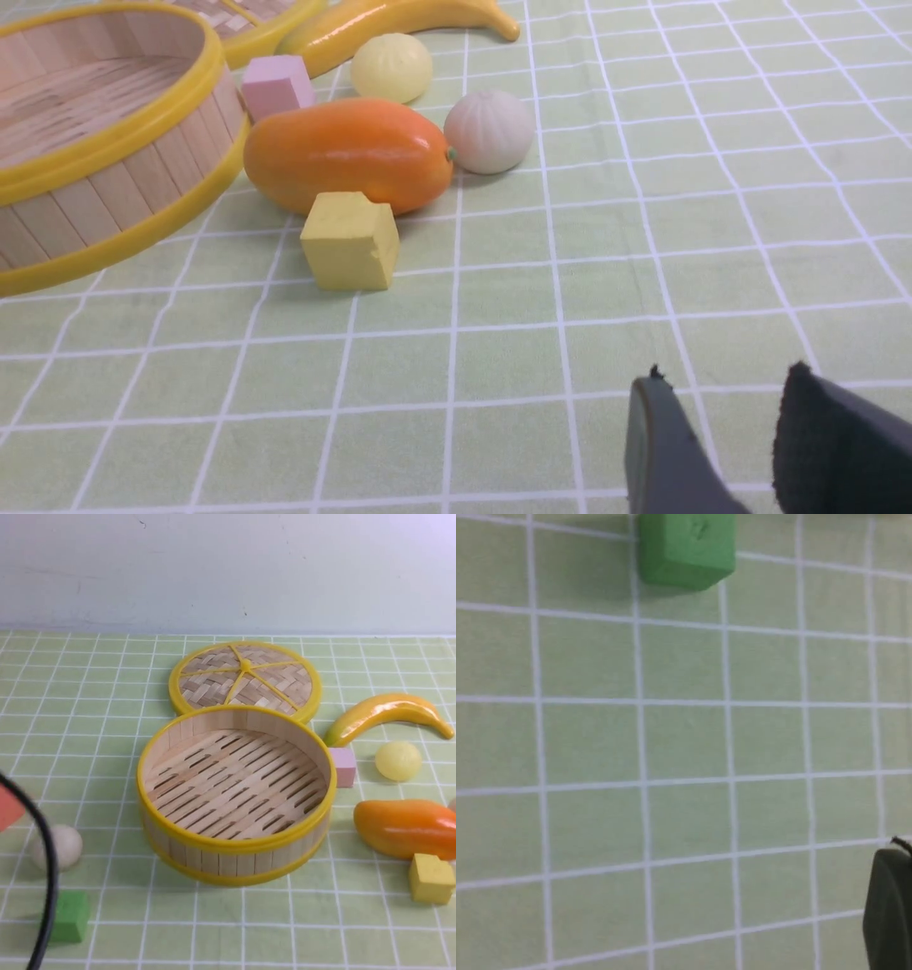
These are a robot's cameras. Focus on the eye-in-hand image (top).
[INFO] depth of the pale yellow bun @ (390, 67): 420 mm
[INFO] depth of the point at (315, 291): 318 mm
[INFO] depth of the point at (76, 364): 302 mm
[INFO] depth of the point at (779, 99): 395 mm
[INFO] depth of the point at (513, 123): 353 mm
